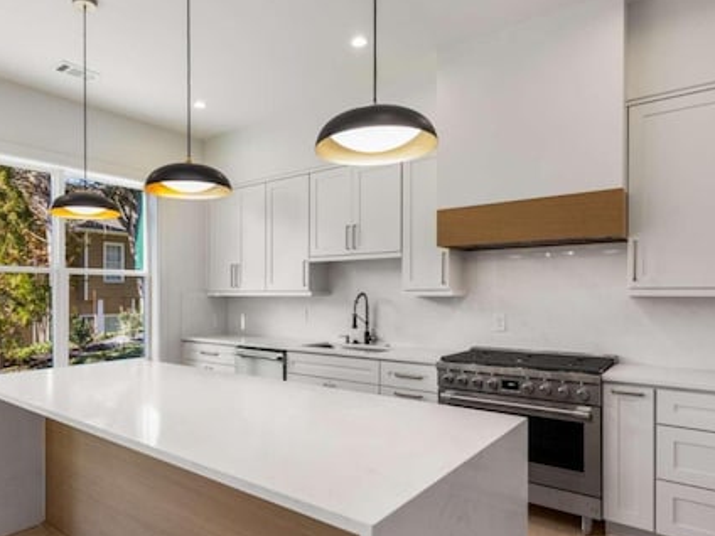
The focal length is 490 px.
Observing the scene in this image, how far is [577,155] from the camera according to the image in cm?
296

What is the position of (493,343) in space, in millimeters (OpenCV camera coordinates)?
(930, 539, 3612)

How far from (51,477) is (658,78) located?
398 cm

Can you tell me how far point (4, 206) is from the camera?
3537 mm

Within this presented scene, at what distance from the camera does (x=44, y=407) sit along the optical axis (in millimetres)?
1693

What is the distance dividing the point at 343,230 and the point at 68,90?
2.44 m

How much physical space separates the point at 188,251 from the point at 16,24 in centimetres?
247

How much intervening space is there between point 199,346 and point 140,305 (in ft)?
2.27

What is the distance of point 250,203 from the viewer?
4.67 meters

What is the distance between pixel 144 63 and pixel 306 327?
8.39 ft

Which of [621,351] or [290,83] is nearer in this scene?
[621,351]

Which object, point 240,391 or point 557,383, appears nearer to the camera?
point 240,391

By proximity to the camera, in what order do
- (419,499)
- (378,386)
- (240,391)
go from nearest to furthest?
1. (419,499)
2. (240,391)
3. (378,386)

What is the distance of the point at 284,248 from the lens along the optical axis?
440 cm

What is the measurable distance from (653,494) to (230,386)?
2180 millimetres

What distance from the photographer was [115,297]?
4.27 m

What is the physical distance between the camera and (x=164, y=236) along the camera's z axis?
180 inches

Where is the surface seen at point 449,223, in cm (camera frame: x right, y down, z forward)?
(58, -28, 336)

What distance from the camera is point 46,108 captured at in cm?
370

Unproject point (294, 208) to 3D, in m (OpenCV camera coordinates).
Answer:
(-0.58, -0.52, 4.35)

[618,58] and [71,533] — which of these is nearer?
[71,533]

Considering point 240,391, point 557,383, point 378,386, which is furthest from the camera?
point 378,386

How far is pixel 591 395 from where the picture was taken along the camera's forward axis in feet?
9.04
